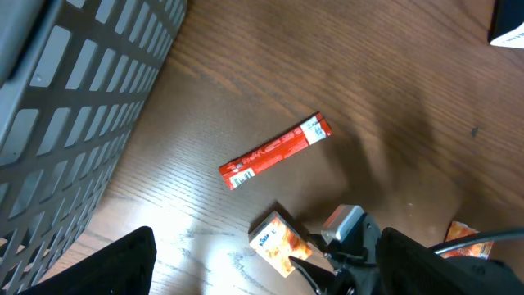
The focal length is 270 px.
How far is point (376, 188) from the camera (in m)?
0.388
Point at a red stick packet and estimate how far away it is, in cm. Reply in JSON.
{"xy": [312, 130], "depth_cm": 35.8}
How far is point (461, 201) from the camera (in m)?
0.405
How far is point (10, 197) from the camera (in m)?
0.124
